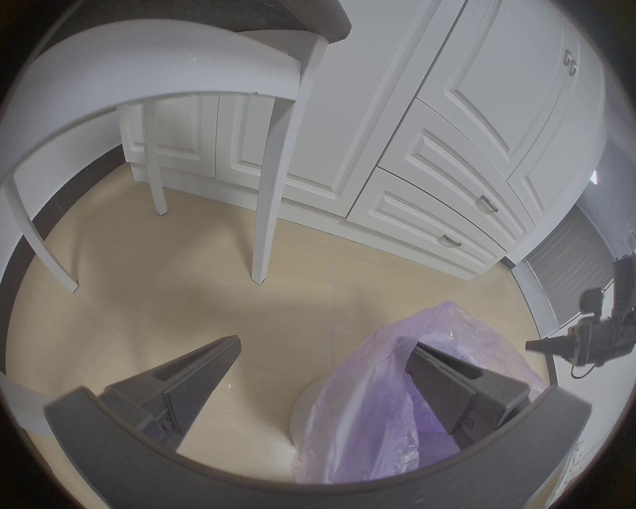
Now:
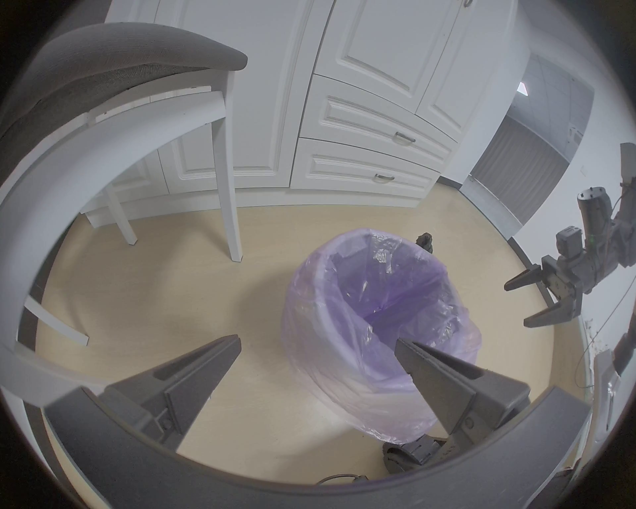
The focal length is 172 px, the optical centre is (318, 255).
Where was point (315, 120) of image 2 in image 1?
[401, 153]
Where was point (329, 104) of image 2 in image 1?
[423, 139]
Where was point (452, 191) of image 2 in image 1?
[505, 270]
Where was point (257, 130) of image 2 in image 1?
[332, 141]
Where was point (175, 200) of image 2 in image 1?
[219, 187]
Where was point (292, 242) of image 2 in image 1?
[327, 282]
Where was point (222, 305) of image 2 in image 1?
[218, 327]
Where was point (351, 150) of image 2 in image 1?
[428, 199]
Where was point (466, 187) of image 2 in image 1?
[518, 269]
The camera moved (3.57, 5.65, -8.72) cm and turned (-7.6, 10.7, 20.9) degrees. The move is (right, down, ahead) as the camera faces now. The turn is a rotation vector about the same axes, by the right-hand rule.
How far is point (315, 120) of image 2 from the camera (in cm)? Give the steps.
Match in image 1: (401, 153)
Lens distortion: too large to triangulate
Depth by eye ≈ 41.6 cm
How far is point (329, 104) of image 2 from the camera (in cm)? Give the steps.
Match in image 1: (423, 139)
Lens distortion: too large to triangulate
Depth by eye ≈ 38.6 cm
